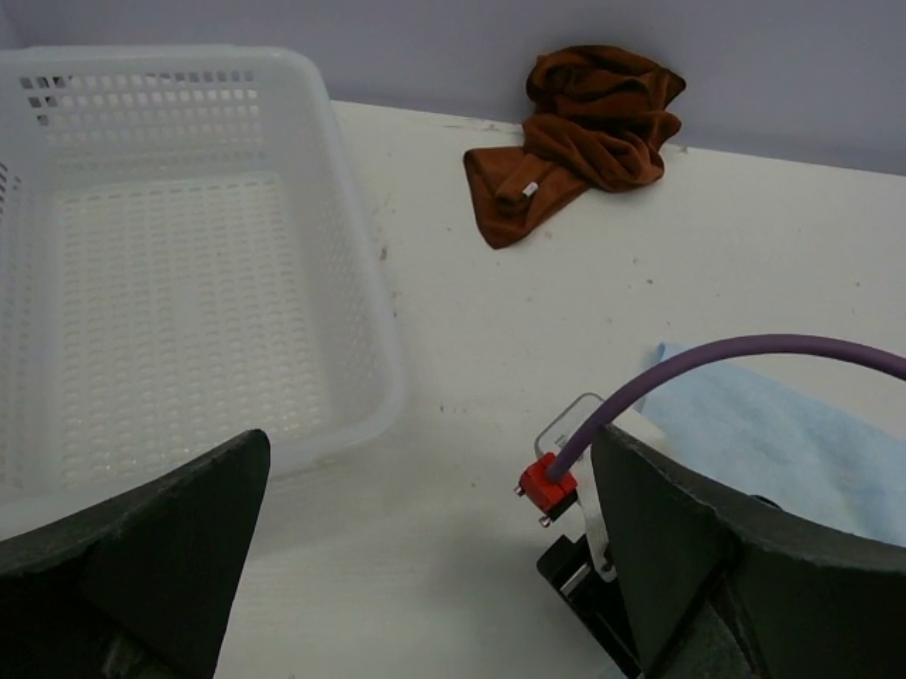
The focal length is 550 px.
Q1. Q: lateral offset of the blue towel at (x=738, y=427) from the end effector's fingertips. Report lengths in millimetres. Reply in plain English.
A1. Probably 244 millimetres to the right.

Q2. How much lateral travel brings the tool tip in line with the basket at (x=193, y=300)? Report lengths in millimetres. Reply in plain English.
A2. Something like 202 millimetres to the left.

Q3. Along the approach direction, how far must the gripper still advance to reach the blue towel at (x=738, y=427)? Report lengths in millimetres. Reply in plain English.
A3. Looks like 175 millimetres.

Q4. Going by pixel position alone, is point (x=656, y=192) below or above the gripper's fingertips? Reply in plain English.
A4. Point (x=656, y=192) appears above the gripper's fingertips in the image.

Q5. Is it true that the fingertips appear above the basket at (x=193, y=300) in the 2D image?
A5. No.

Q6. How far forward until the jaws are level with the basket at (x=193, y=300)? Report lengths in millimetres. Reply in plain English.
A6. About 234 millimetres, forward only.

